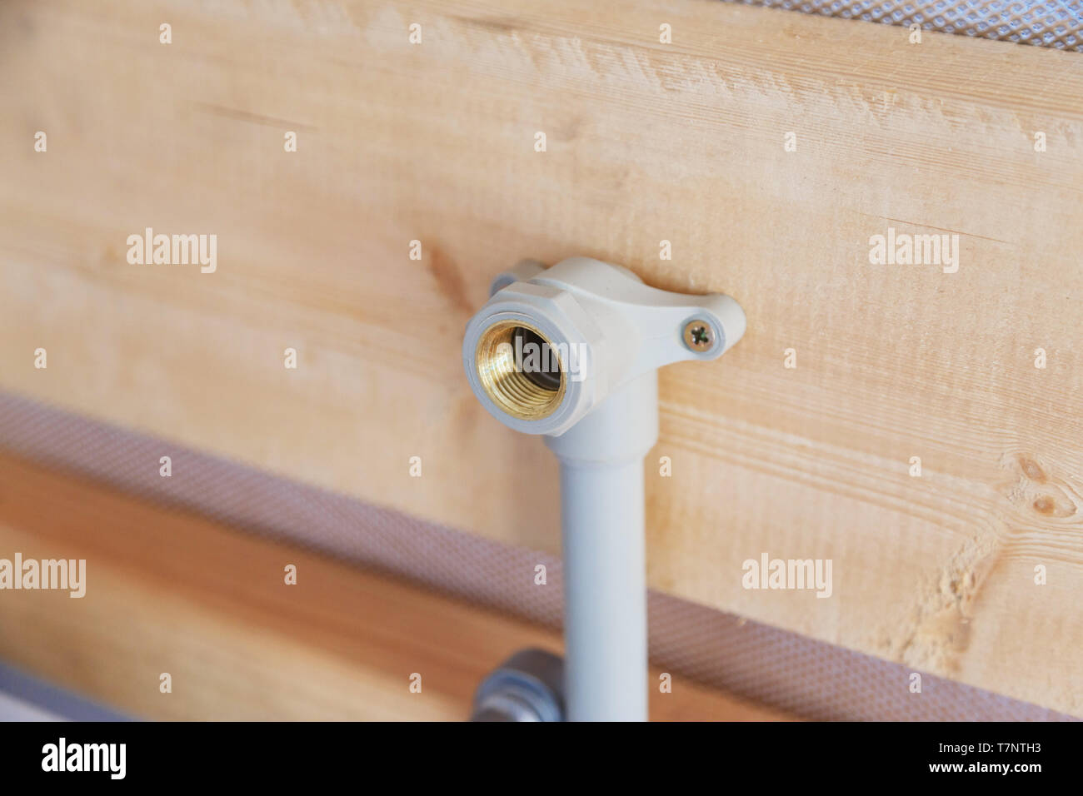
(1) The pipe elbow joint at [584, 339] to the brass threaded insert at [513, 377], how far?
1) 1.8 inches
2) 1.0 inches
Solution: 2) 1.0 inches
(2) What's the camera depth reading for the vertical pipe at [603, 589]?
1) 14.5 inches
2) 7.3 inches
Solution: 1) 14.5 inches
(3) What distance separates the vertical pipe at [603, 589] from the point at [432, 649]?
1) 4.7 inches
2) 9.1 inches
3) 17.7 inches
4) 2.4 inches
Solution: 1) 4.7 inches
(4) From this vantage point, how far off is the pipe elbow joint?
1) 24.1 inches
2) 12.6 inches
Solution: 2) 12.6 inches
(5) How far away from the viewer does the brass threaded insert sit?
1) 13.4 inches
2) 7.7 inches
Solution: 1) 13.4 inches
(6) which is nearer, the point at [963, 158] or the point at [432, 649]
1) the point at [963, 158]
2) the point at [432, 649]
Solution: 1) the point at [963, 158]
